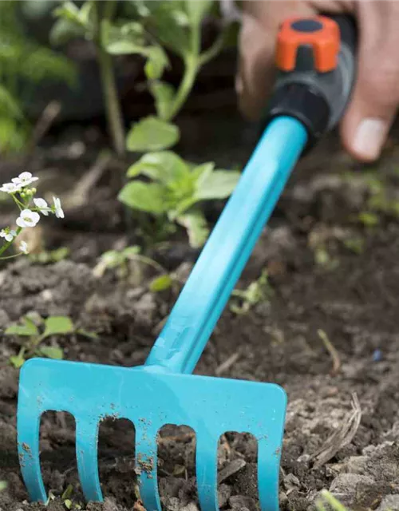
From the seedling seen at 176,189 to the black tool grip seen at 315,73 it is 9.1 centimeters.
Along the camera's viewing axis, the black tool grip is 55.2 centimeters out.
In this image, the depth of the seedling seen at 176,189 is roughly 55.5 centimeters.
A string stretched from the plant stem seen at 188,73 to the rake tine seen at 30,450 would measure 24.0 centimeters.
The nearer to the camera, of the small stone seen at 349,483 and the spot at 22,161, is the small stone seen at 349,483.
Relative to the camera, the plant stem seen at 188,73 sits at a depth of 58.2 centimeters.
